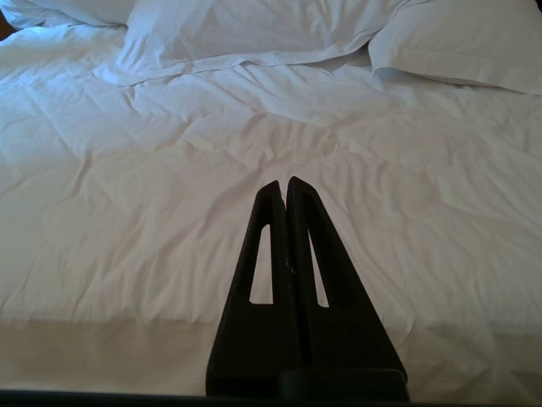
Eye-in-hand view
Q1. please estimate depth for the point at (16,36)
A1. About 107.7 cm.

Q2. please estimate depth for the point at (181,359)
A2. About 48.4 cm.

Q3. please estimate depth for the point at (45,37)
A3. About 105.1 cm.

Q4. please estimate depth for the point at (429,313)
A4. About 44.7 cm.

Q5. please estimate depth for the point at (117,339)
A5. About 46.7 cm.

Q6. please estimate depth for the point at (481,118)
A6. About 73.7 cm.

